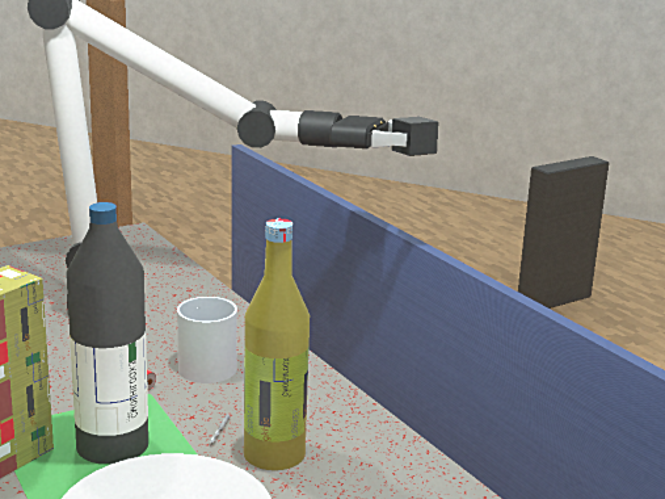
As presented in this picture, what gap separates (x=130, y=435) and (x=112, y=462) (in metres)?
0.040

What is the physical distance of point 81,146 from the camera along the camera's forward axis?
1524 millimetres

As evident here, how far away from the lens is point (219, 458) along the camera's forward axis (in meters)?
1.281

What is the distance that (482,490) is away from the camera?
124.2 centimetres

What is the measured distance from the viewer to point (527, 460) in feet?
4.867

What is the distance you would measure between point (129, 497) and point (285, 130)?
23.51 inches

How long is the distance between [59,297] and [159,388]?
1.133ft

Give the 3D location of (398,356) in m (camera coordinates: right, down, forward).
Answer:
(0.106, 0.173, 1.713)

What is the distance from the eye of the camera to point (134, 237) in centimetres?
194.5

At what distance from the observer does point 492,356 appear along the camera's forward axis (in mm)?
1509

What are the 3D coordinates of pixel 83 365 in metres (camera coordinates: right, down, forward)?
(-0.288, 0.134, 1.216)

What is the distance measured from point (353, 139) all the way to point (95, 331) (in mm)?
487

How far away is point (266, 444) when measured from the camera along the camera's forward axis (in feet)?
4.101

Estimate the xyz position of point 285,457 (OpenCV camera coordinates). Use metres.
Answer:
(-0.056, 0.248, 1.259)

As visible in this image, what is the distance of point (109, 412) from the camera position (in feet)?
4.046

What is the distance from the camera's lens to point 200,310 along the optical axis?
1.493 meters

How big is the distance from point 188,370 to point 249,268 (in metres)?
0.671

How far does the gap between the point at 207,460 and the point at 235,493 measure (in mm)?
64
